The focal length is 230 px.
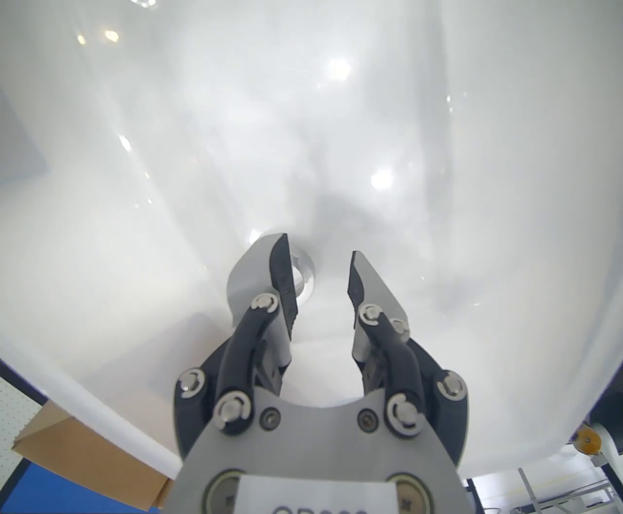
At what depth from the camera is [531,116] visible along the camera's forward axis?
115mm

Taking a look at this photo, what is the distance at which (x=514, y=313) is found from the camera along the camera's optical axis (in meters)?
0.182

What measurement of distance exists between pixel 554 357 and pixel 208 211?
34.0 cm

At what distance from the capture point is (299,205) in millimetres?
144

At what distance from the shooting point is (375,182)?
0.136 m

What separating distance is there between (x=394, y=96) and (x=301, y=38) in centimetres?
5.3

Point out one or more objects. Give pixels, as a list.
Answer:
- silver ring (304,276)

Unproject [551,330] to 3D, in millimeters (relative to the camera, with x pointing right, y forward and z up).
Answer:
(217, 192, -65)

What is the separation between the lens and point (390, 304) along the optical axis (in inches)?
3.96

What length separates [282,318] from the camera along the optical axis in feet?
0.312

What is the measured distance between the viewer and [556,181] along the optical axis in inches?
5.16

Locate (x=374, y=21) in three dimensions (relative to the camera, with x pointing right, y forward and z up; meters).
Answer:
(0.030, 0.100, 0.109)

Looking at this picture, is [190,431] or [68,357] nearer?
[190,431]

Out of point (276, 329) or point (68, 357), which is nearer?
point (276, 329)

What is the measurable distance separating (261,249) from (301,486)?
0.092 metres

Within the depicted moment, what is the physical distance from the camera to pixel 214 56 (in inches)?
4.20

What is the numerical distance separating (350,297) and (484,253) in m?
0.109

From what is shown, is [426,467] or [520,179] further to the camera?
[520,179]
